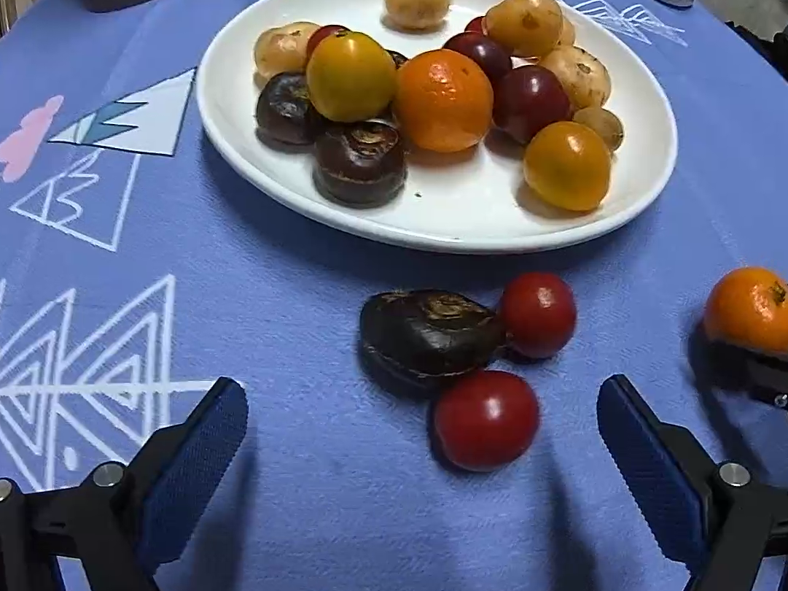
- Is the dark brown fruit @ (358, 158) too wide to fit between the fingers when they open to 2cm? Write 1 for yes and 0 for no.
- 1
- Hey, how would you shift the dark brown fruit @ (358, 158) so it ends up where the white plate @ (455, 204) is? Use the camera's left/right, up/down and forward/back.
- right: 3.9cm; down: 1.6cm; forward: 2.0cm
